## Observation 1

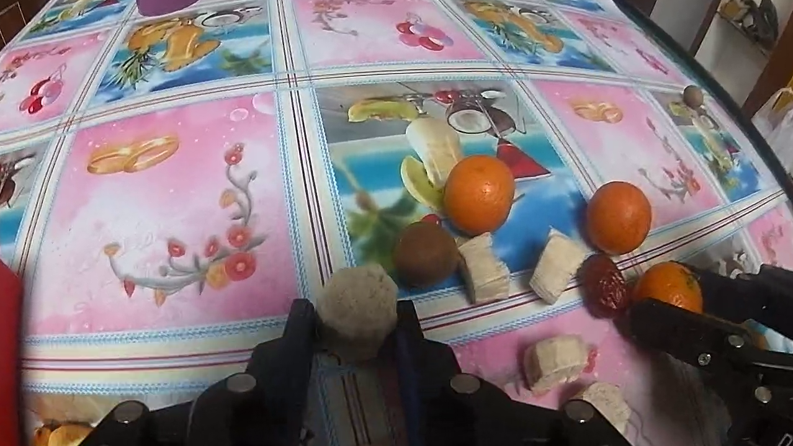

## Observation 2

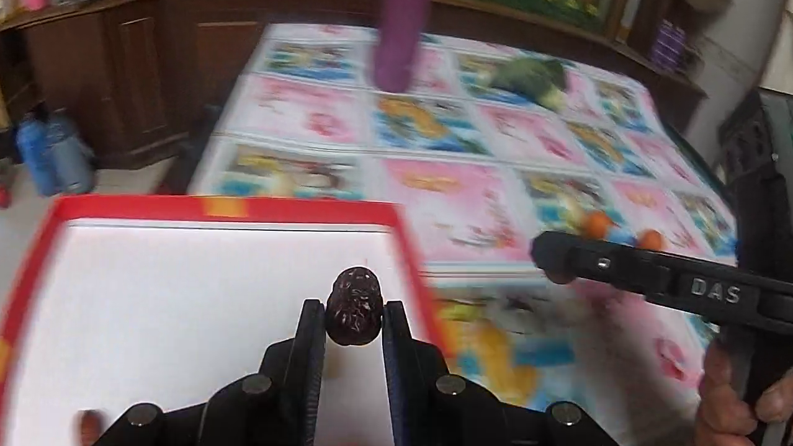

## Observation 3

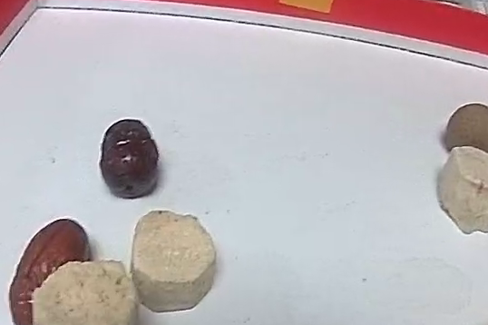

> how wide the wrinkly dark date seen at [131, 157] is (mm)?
About 18 mm
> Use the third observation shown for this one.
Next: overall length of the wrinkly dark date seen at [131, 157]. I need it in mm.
About 26 mm
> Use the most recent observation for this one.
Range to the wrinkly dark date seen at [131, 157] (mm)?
About 165 mm
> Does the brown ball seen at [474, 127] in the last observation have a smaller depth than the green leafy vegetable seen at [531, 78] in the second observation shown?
Yes
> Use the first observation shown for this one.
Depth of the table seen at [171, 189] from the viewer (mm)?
About 161 mm
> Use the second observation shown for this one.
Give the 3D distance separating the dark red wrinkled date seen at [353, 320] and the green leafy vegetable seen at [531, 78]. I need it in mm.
About 540 mm
